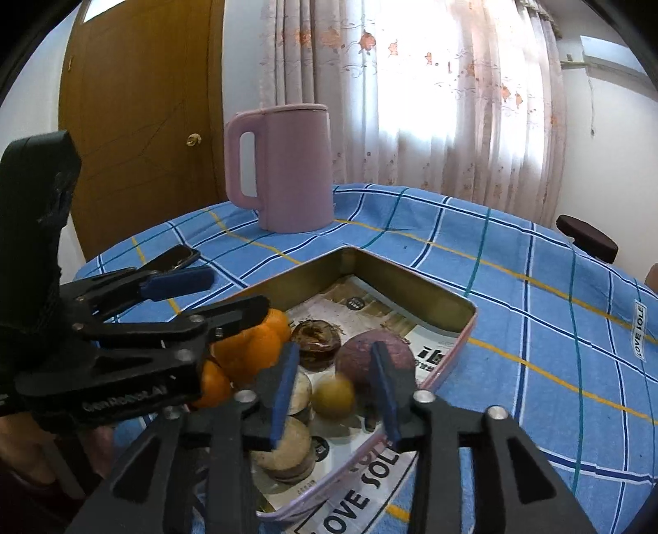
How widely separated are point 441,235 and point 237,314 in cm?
32.9

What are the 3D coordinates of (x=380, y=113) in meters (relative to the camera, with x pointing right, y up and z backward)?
(0.208, 0.731, -0.894)

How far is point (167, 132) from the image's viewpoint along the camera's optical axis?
28.14 inches

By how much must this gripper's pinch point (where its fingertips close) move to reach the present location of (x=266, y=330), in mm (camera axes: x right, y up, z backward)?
(-42, 7, -22)

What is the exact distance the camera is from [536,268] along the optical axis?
266mm

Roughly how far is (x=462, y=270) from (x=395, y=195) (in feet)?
0.627

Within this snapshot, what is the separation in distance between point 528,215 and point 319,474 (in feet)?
7.176

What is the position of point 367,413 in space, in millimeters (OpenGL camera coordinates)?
(23, -84, -146)

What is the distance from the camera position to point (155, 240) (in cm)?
35.8

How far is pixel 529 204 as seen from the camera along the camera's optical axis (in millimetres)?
1450

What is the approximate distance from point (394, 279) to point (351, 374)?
119 millimetres

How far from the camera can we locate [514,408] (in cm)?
13.7

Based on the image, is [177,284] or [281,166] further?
[281,166]

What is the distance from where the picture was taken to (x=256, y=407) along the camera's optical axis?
73 millimetres

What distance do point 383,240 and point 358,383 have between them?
0.898ft

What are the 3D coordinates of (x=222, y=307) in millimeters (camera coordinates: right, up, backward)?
(-53, -12, -115)

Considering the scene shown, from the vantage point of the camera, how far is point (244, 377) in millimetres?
146

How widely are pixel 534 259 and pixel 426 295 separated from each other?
21.8cm

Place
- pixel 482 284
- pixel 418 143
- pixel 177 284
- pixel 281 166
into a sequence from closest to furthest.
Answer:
pixel 177 284 → pixel 482 284 → pixel 281 166 → pixel 418 143

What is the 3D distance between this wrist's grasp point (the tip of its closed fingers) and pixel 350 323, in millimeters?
98

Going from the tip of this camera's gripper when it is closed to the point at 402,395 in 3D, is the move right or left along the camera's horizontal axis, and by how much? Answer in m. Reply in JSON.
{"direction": "right", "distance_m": 0.024}

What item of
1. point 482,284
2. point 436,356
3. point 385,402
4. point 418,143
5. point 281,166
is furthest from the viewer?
point 418,143

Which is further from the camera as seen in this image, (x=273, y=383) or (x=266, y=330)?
(x=266, y=330)

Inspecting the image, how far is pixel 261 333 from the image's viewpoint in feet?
0.487

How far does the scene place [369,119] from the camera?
2.926ft

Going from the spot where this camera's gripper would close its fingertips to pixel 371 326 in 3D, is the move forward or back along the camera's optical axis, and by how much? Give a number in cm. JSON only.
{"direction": "forward", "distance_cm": 9.3}

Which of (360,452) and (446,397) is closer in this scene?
(360,452)
